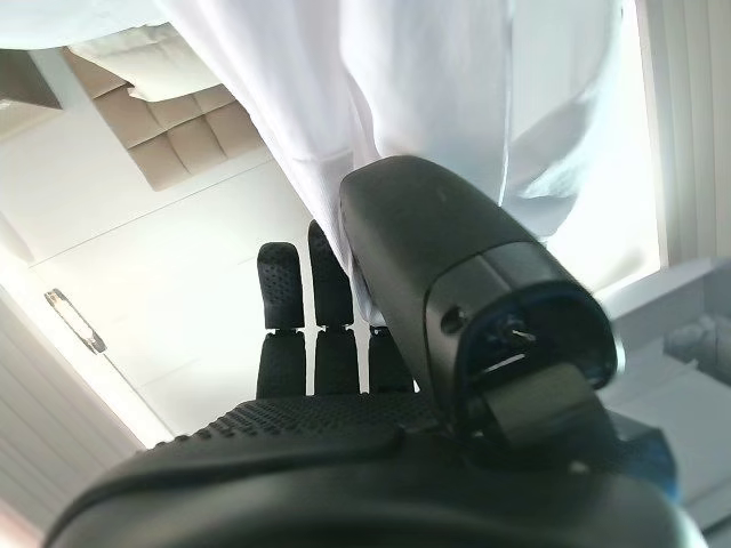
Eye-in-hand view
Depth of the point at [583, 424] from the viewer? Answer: 4.7 centimetres
